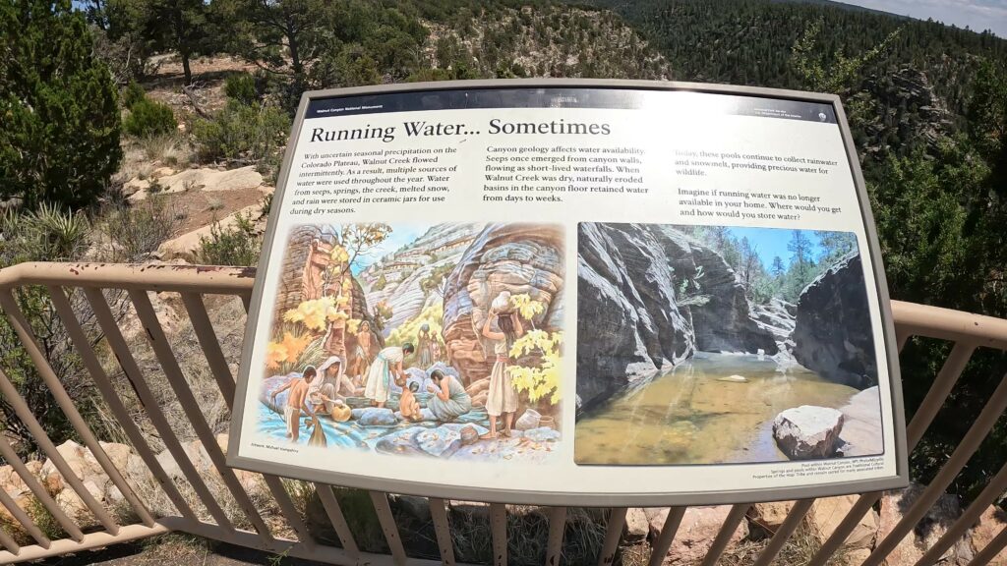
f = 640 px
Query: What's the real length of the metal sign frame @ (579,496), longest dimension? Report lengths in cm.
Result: 93 centimetres
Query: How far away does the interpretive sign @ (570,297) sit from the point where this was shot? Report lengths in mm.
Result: 914 millimetres
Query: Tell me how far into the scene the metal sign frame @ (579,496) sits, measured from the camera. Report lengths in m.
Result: 0.88 metres
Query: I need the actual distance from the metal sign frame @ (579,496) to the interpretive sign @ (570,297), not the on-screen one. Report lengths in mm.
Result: 278 millimetres
